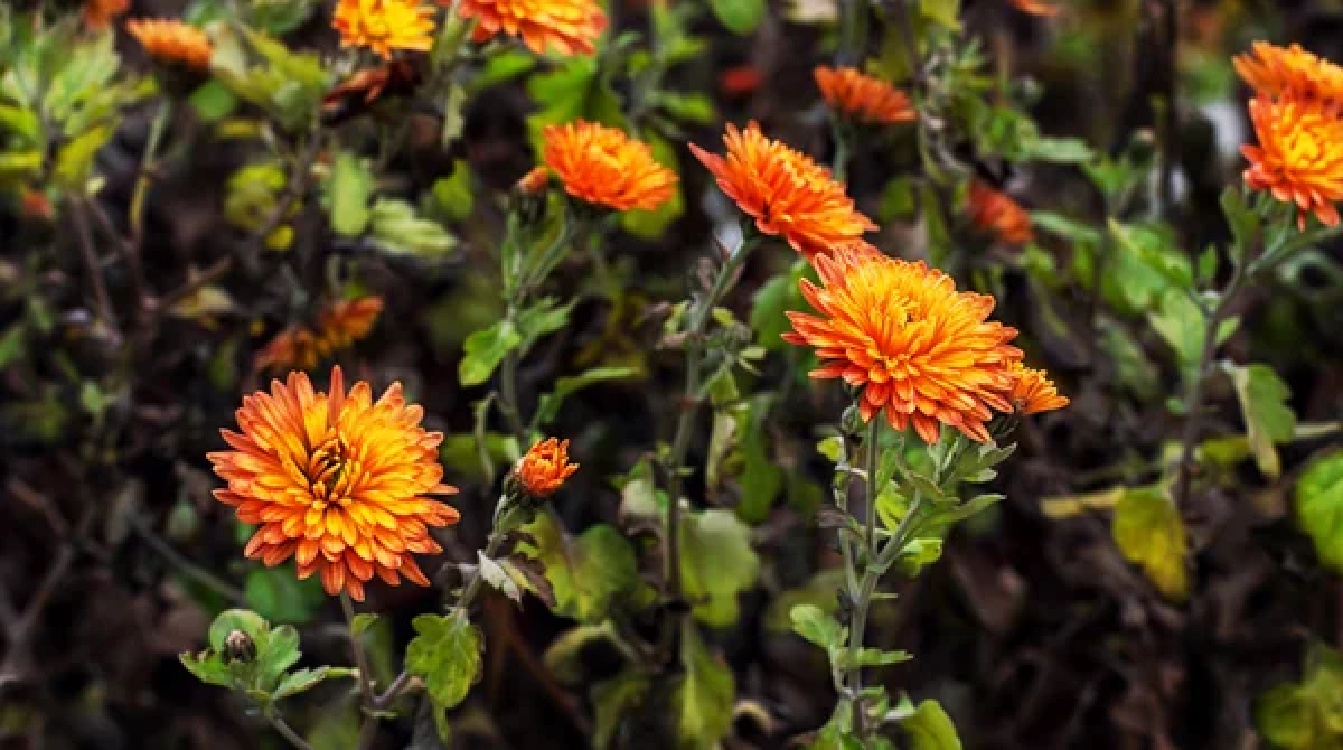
Before I do anything, I need to know how wide the green leaf at (x=583, y=567) is. 0.028 m
Quick check: width of the bunch of orange petals at (x=336, y=482)? 0.054 m
how wide the serrated leaf at (x=444, y=661) is? 0.018 m
How much is the width of the flower stem at (x=690, y=406)? 0.005 m
In the actual world, the serrated leaf at (x=444, y=661) is how far from the flower stem at (x=690, y=406)? 0.109 m
